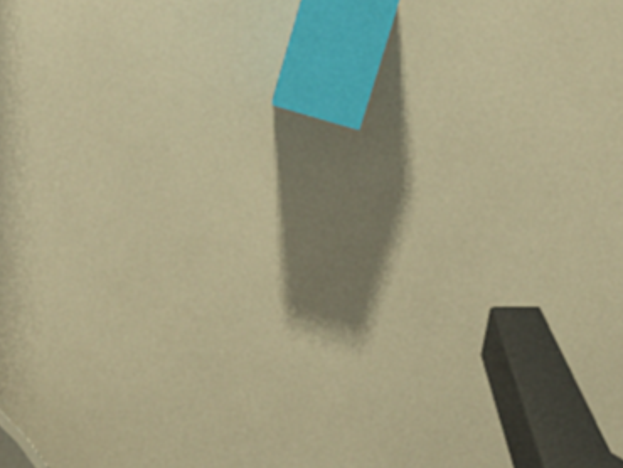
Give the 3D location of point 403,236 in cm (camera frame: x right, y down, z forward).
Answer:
(2.9, 0.1, 30.1)

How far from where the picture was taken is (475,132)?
295 millimetres

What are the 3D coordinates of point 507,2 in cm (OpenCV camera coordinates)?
(5.9, -7.1, 28.8)

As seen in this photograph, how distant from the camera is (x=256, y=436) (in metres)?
0.313

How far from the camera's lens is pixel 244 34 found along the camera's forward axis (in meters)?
0.286

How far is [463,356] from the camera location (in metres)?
0.309

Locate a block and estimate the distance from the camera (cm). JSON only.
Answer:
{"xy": [340, 27], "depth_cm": 24.9}

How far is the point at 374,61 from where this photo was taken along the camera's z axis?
0.251 meters

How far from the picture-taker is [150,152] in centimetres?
29.3

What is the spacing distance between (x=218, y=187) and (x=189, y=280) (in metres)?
0.032

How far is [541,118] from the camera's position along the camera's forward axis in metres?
0.295

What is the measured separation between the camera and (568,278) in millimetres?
305
